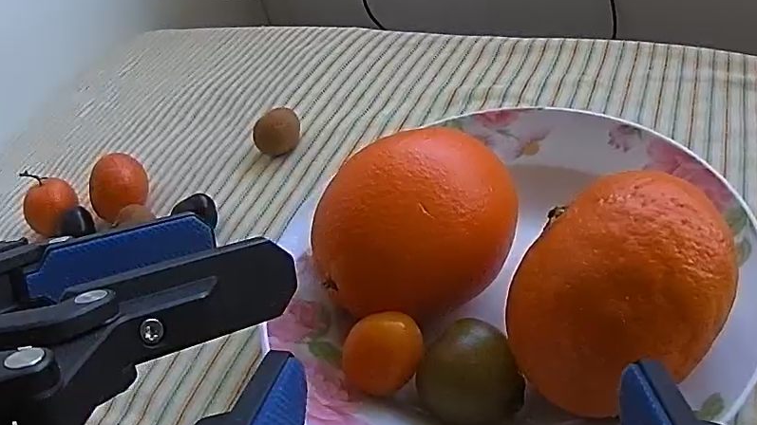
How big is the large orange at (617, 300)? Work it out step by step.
Actual size ≈ 6.9 cm
Opposite edges: (547, 399), (697, 189)
Apparent size = √((697 − 547)² + (399 − 189)²) = 258 px
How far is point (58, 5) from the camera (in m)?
0.422
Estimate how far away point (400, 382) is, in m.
0.174
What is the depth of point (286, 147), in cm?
31.2
